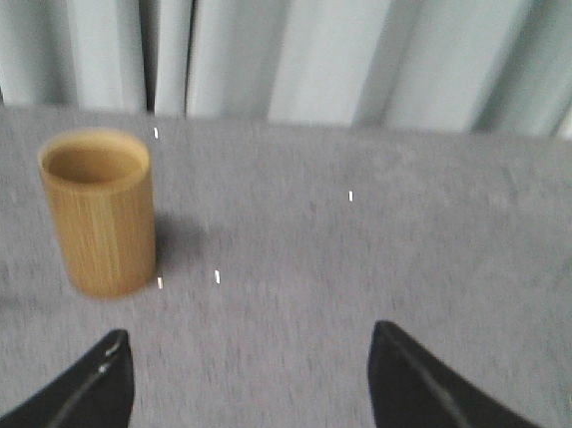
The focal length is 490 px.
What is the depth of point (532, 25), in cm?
63.8
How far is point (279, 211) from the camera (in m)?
0.54
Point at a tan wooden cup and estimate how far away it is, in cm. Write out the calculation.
Position in the image: (96, 169)
Edge pixels: (53, 218), (152, 207)
Size in the image = √((152 - 53)² + (218 - 207)²) = 100 px
Actual size ≈ 7.4 cm
Depth = focal length × actual size / size in the image = 490 × 7.4 / 100 = 36.3 cm
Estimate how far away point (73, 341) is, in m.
0.40
